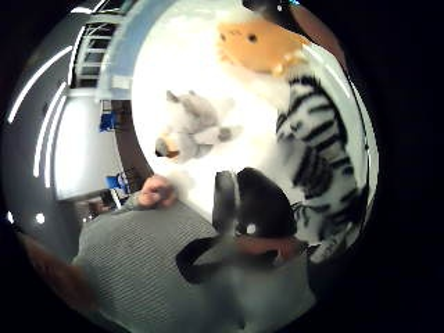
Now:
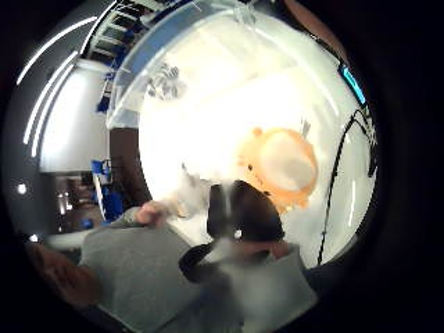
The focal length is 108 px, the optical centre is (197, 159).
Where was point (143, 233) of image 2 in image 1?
[144, 212]
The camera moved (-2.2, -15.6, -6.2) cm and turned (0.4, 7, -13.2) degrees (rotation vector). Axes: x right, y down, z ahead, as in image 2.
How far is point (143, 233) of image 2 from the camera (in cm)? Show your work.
Same point in image 1: (144, 212)
Lens distortion: too large to triangulate
Estimated depth ~ 31.2 cm
